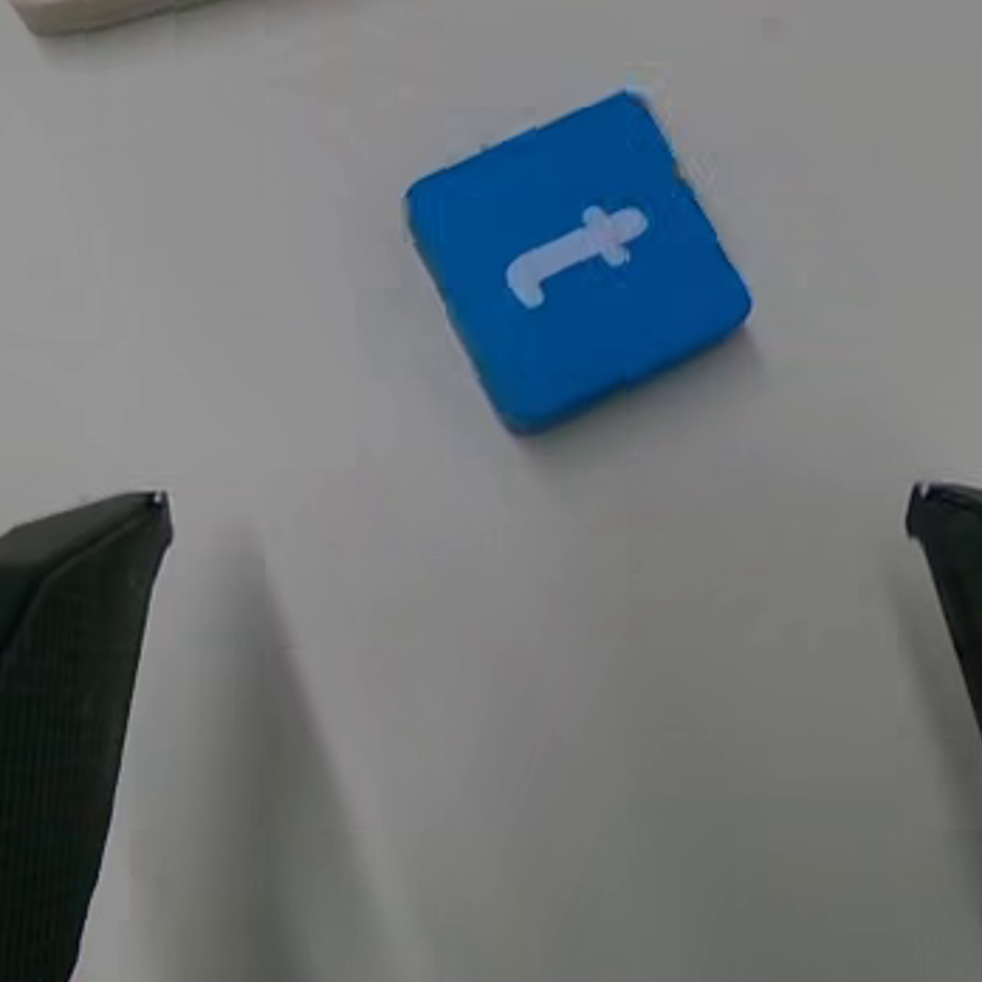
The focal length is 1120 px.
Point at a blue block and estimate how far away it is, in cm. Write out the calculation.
Position in the image: (579, 269)
Edge pixels: (520, 139), (638, 383)
Size in the image = √((638 - 520)² + (383 - 139)²) = 271 px
True size ≈ 3.3 cm
Depth = focal length × true size / size in the image = 1120 × 3.3 / 271 = 13.6 cm
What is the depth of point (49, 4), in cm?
14.3
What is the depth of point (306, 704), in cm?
12.2
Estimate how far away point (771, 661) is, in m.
0.125
